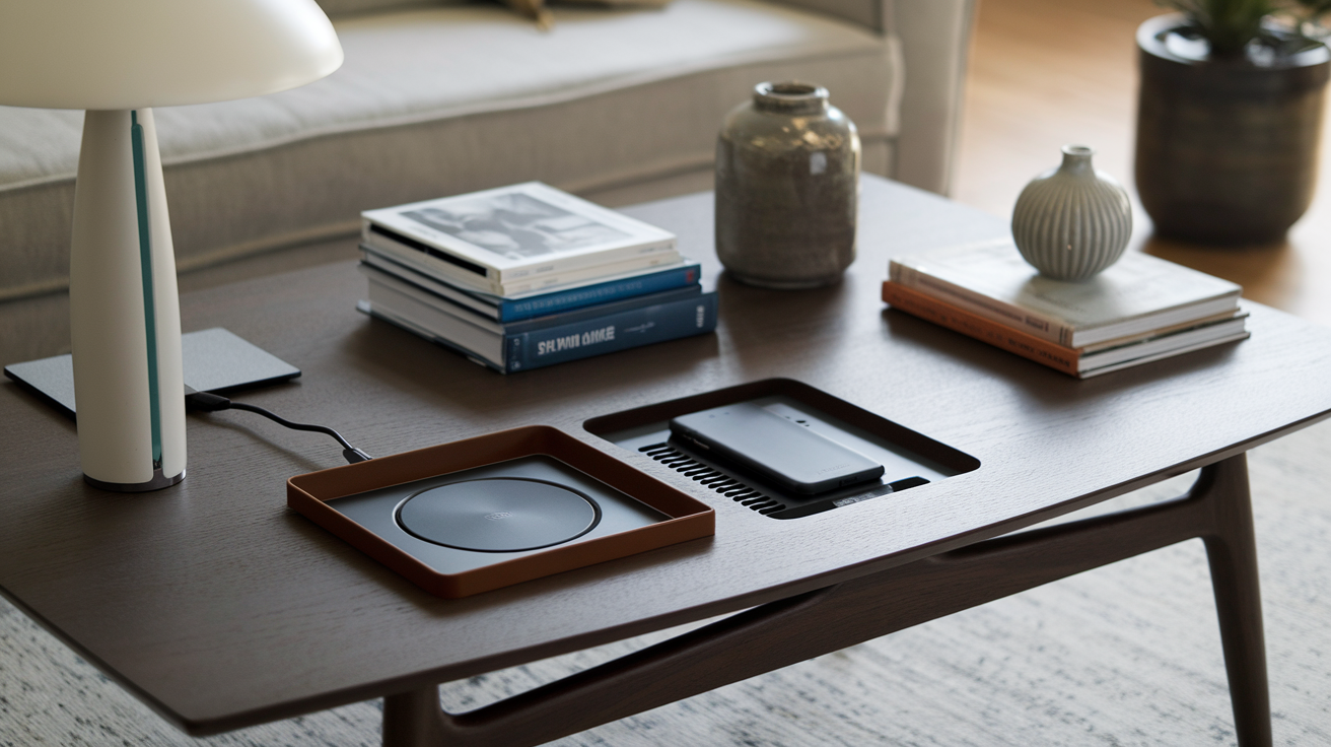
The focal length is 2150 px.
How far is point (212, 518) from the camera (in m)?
1.249
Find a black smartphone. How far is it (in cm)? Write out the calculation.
Location: (773, 448)
Endpoints: (670, 421), (878, 477)
Apparent span = sqrt((878 - 670)^2 + (477 - 421)^2) = 215 px
True span ≈ 13.5 cm
Distance = focal length * true span / apparent span = 2150 * 13.5 / 215 = 135.0 cm
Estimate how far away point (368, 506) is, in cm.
127.2
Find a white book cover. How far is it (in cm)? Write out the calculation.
Location: (1063, 301)
Endpoints: (891, 274), (1237, 307)
Apparent span = sqrt((1237 - 891)^2 + (307 - 274)^2) = 348 px
True span ≈ 24.6 cm
Distance = focal length * true span / apparent span = 2150 * 24.6 / 348 = 152.0 cm
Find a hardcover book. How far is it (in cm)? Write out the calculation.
Location: (542, 329)
Endpoints: (358, 306), (715, 327)
Apparent span = sqrt((715 - 358)^2 + (327 - 306)^2) = 358 px
True span ≈ 24.9 cm
Distance = focal length * true span / apparent span = 2150 * 24.9 / 358 = 149.5 cm
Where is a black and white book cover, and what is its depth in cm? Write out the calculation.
Location: (518, 231)
Endpoints: (363, 221), (673, 240)
Apparent span = sqrt((673 - 363)^2 + (240 - 221)^2) = 311 px
True span ≈ 22.2 cm
Distance = focal length * true span / apparent span = 2150 * 22.2 / 311 = 153.5 cm
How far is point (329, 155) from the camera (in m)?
2.072
